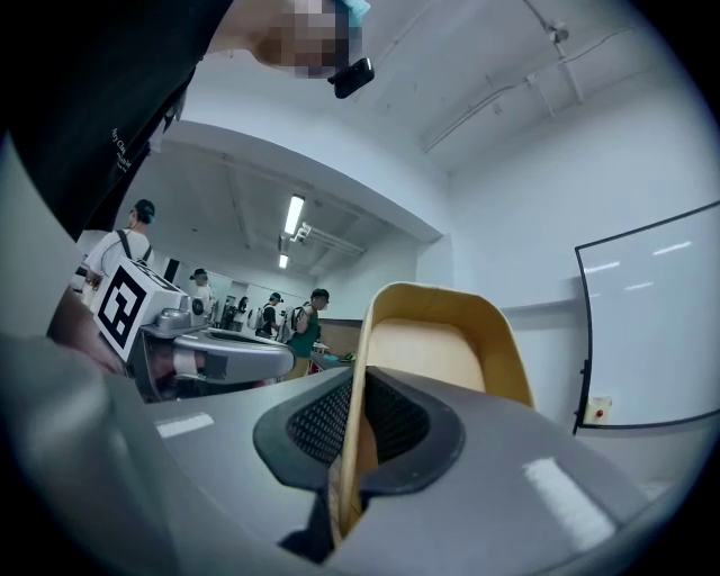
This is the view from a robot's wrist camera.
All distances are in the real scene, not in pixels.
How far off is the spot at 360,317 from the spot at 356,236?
1.67 m.
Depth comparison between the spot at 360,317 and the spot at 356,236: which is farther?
The spot at 356,236.
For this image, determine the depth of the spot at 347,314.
3.33 m.
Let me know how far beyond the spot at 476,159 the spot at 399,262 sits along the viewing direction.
0.92 m.
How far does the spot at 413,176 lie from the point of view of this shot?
1.33 m.
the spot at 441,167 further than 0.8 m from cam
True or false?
True.
